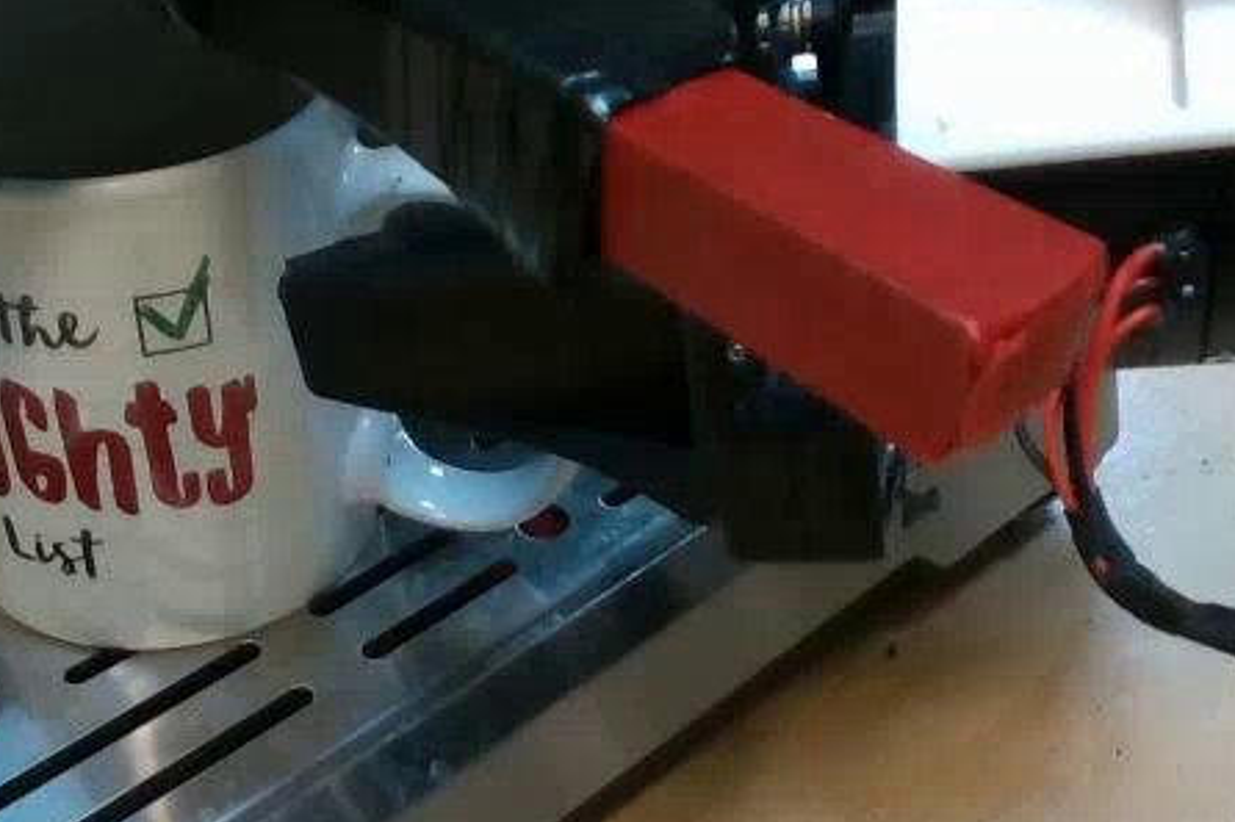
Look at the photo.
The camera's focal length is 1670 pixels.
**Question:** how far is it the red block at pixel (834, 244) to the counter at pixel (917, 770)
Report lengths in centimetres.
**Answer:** 22.8 cm

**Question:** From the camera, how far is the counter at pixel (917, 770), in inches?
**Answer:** 14.1 in

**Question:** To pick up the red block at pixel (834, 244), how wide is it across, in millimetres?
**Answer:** 24 mm

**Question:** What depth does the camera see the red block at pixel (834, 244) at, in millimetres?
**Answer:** 148 mm

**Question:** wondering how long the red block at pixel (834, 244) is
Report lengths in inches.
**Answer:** 1.9 in

